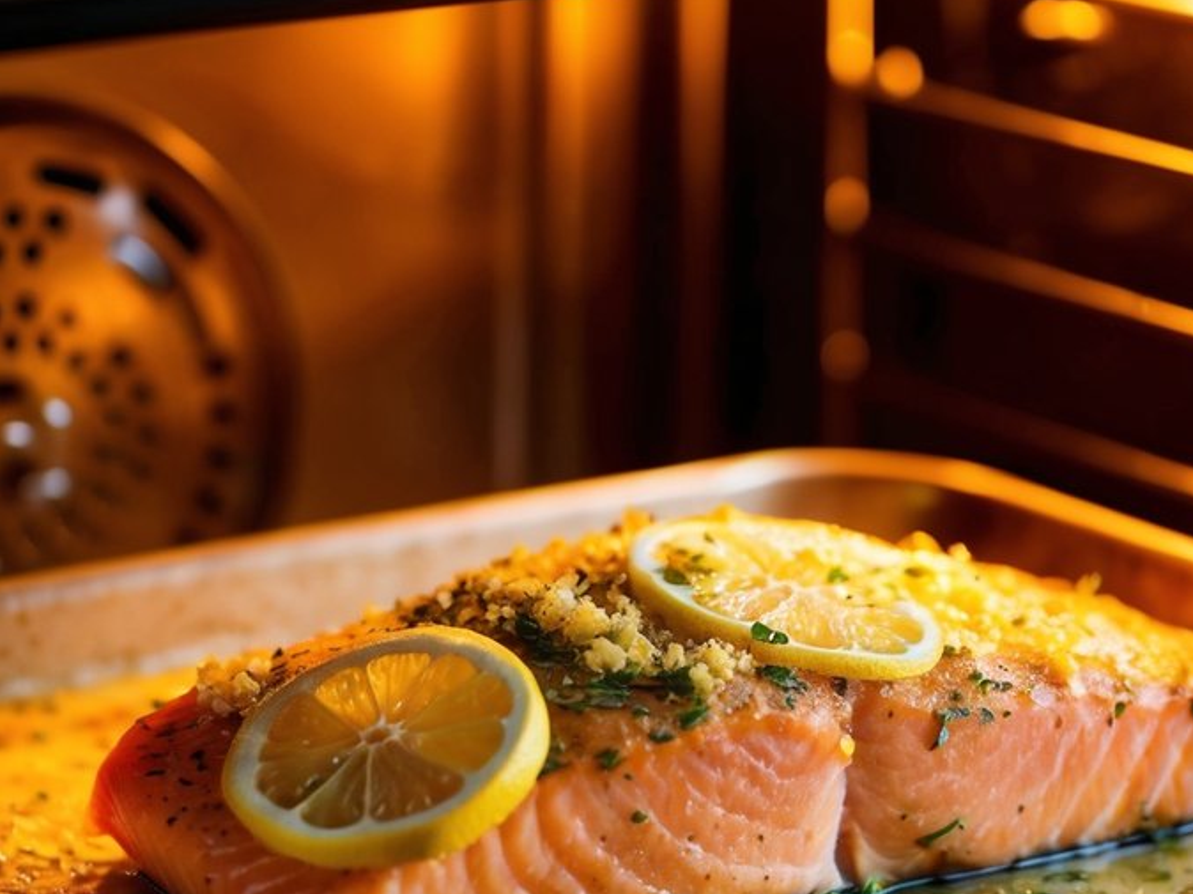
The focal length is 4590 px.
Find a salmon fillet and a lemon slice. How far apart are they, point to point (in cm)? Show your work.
Salmon fillet: at (721, 774), depth ≈ 81.7 cm
Lemon slice: at (390, 751), depth ≈ 79.4 cm
Offset in the image plane ≈ 5.8 cm
Depth offset = 81.7 - 79.4 = 2.3 cm
Total distance = √(offset in the image plane² + depth offset²) = √(5.8² + 2.3²) = 6.2 cm
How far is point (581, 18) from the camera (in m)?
1.02
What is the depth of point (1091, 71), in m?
0.98
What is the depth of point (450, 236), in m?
1.01
